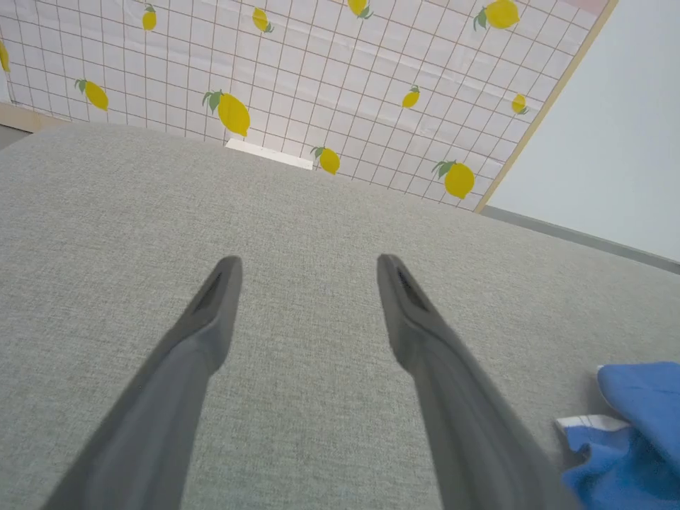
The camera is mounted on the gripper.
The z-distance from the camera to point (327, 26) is 67.7 centimeters.
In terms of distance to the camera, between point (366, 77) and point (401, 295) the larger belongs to point (366, 77).
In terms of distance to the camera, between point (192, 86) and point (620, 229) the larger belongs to point (620, 229).
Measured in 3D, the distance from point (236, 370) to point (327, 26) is 73.0 centimeters.
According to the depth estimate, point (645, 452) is 18.4 centimeters from the camera.
